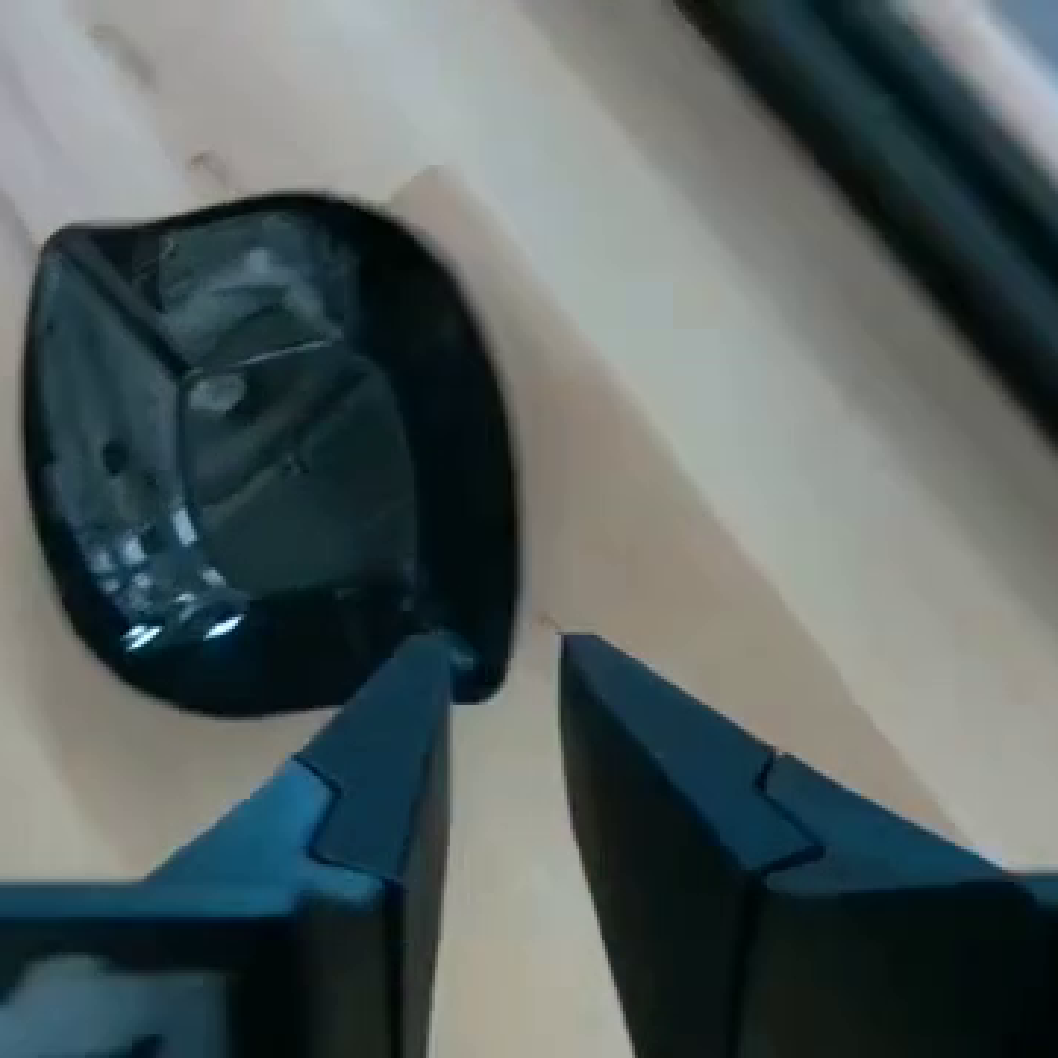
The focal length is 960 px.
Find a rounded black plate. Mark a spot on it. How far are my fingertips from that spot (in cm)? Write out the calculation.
Where the fingertips would meet: at (526, 685), depth ≈ 10.9 cm
Rounded black plate: at (268, 451), depth ≈ 16.3 cm
Ahead = object depth - fingertip depth = 16.3 - 10.9 = 5.4 cm
Right of the fingertips ≈ -3.8 cm
Down from the fingertips ≈ -3.1 cm
Straight-line distance = √(ahead² + right² + down²) = √(5.4² + (-3.8)² + (-3.1)²) = 7.3 cm
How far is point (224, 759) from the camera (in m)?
0.182
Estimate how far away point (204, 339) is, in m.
0.165
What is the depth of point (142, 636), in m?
0.161
